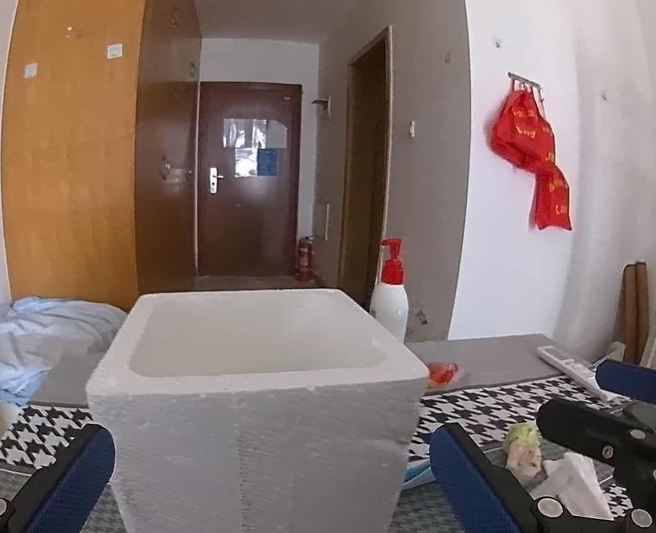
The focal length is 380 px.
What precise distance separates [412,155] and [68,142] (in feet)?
5.095

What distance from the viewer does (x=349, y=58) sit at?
2714 millimetres

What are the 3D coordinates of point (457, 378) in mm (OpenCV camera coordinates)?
(185, 150, 499)

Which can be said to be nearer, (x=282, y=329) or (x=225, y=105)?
(x=282, y=329)

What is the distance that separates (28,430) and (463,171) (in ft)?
5.105

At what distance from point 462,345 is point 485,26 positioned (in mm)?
1409

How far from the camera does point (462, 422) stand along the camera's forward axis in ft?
1.347

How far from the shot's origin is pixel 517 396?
47.5 cm

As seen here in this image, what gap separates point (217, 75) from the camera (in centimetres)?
337.6

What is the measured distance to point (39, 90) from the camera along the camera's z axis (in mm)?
1020

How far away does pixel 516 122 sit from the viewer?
4.287 feet

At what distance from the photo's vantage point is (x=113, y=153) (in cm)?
116.7

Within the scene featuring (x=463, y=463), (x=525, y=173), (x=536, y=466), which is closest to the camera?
(x=463, y=463)

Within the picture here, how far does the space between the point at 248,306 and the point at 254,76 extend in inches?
148.68

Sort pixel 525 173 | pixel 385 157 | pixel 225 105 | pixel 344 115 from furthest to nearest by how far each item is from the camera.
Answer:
pixel 225 105 → pixel 344 115 → pixel 385 157 → pixel 525 173

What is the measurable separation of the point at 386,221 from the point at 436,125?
28.17 inches

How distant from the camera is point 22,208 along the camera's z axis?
109.9 centimetres

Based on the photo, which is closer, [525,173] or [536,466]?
[536,466]

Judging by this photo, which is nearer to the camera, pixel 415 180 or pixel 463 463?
pixel 463 463

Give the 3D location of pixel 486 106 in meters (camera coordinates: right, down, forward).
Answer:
(0.660, -0.659, 1.369)

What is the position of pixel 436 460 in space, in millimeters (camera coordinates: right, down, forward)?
(34, 56, 100)

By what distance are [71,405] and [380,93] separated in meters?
2.802

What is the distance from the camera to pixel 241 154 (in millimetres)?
3613
